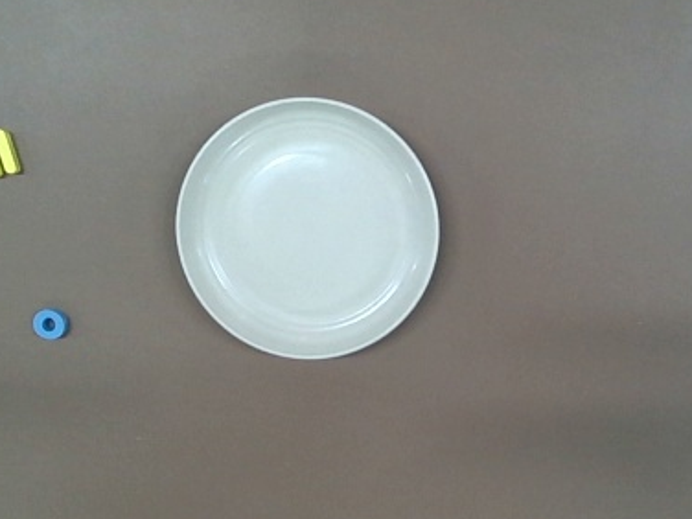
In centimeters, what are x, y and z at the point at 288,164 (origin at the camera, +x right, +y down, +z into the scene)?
(-4.4, -7.2, 55.6)

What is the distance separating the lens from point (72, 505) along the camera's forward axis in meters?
0.62

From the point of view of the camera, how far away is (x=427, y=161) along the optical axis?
556mm

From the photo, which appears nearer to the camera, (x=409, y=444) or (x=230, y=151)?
(x=230, y=151)

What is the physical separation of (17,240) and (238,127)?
20.4 cm

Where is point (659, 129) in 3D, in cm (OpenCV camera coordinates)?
(24.3, -10.0, 54.2)

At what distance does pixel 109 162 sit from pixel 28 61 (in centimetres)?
9.4

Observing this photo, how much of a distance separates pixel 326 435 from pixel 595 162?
310 millimetres

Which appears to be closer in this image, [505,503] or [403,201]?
[403,201]

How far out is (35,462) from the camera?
613mm

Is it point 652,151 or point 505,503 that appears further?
point 505,503

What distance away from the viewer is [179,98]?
56.0cm

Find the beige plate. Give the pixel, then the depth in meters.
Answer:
(306, 230), 0.563 meters

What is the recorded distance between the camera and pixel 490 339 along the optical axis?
1.881 ft

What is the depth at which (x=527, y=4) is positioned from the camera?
1.755 ft

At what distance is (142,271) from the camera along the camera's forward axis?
22.91 inches

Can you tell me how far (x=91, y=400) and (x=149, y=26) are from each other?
0.30 m

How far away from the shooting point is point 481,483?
59.1 cm
